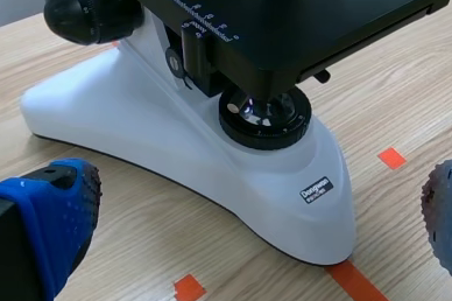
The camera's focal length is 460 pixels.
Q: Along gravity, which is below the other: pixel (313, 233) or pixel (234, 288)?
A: pixel (234, 288)
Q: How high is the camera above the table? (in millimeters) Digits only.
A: 305
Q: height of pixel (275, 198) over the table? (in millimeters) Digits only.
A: 58
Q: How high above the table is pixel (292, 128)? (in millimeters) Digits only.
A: 83
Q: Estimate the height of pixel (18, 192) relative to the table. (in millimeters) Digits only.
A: 231
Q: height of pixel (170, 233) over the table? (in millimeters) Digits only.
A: 0
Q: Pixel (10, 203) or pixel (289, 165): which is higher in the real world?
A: pixel (10, 203)
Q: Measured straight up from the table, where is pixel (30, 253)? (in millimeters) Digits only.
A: 220
